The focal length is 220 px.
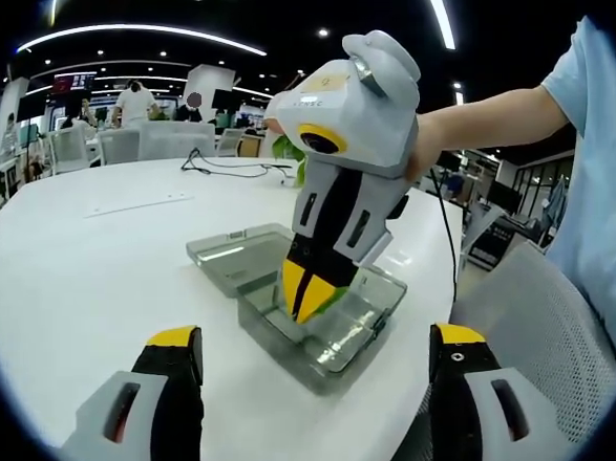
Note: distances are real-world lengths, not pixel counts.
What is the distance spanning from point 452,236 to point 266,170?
812mm

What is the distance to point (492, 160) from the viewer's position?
392.1cm

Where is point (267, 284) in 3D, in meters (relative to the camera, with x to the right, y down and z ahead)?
(-0.042, 0.056, 0.221)

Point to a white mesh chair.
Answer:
(528, 337)

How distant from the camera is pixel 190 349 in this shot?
7.7 cm

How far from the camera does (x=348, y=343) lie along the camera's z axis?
0.681 feet

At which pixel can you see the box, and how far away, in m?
[335, 333], 0.217 m

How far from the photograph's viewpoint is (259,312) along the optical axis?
16.7 centimetres

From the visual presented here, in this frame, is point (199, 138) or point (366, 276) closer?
point (366, 276)

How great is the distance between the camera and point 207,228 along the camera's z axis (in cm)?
36.7

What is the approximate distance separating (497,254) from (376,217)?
3.421 metres

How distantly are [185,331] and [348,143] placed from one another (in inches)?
4.92

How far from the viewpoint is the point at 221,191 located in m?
0.581

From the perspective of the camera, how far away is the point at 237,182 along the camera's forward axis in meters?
0.682

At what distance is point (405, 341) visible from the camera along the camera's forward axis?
0.720ft

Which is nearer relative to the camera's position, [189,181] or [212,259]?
[212,259]

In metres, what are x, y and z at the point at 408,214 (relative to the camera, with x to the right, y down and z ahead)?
(0.385, -0.063, 0.785)

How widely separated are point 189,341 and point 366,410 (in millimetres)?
154

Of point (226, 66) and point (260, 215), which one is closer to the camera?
point (260, 215)
